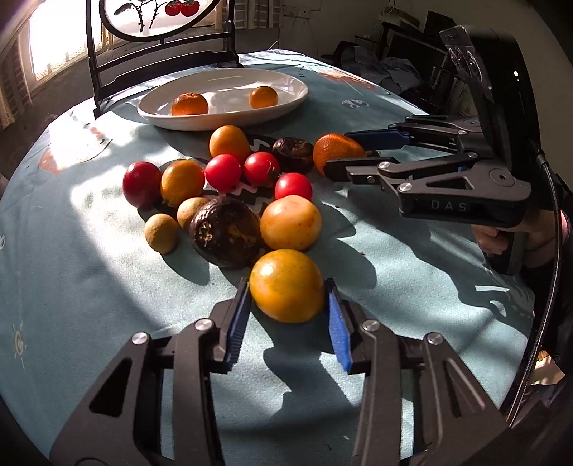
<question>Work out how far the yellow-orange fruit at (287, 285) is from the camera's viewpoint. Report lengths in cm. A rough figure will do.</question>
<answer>10 centimeters</answer>
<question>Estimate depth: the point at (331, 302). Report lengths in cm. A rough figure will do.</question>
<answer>10 centimeters</answer>
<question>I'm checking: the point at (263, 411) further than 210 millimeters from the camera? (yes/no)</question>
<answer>No</answer>
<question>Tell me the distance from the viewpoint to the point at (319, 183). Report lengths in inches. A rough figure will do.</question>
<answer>8 inches</answer>
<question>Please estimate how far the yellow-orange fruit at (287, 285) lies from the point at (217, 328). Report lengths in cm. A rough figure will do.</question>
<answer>4 centimeters</answer>
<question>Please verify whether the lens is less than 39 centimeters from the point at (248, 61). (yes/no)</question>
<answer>No</answer>
